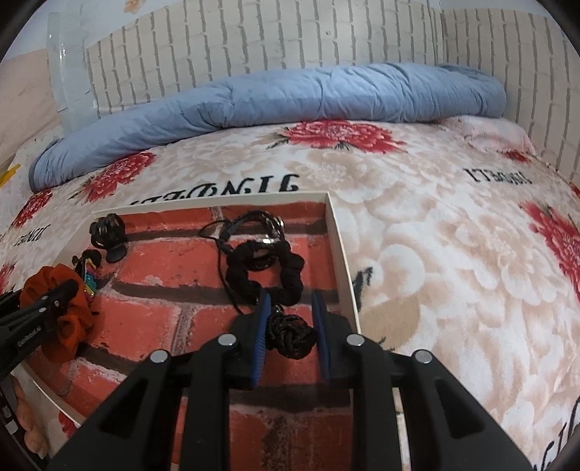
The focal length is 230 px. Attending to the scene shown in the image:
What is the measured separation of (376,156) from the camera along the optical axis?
350mm

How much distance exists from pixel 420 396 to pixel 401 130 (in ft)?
2.003

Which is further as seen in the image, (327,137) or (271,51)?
(271,51)

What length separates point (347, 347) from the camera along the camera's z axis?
0.236 ft

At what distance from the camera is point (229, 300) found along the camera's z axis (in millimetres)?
171

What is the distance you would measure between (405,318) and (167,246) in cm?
23.7

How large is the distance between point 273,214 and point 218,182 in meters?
0.144

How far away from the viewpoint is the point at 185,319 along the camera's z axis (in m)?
0.157

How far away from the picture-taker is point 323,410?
0.105 meters

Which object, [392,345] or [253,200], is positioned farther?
[253,200]

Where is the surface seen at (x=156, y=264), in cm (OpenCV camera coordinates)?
(-13.6, 2.9, 20.2)

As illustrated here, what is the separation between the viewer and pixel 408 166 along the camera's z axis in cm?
32.3

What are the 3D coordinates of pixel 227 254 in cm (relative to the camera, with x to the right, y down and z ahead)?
(-5.7, 1.7, 20.3)

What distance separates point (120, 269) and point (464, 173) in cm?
53.7

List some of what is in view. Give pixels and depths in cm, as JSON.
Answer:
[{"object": "black scrunchie", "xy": [267, 268], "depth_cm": 19.3}, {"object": "dark braided knot", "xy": [289, 337], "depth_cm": 9.4}]

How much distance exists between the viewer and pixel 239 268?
17.6cm

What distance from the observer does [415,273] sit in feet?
0.568
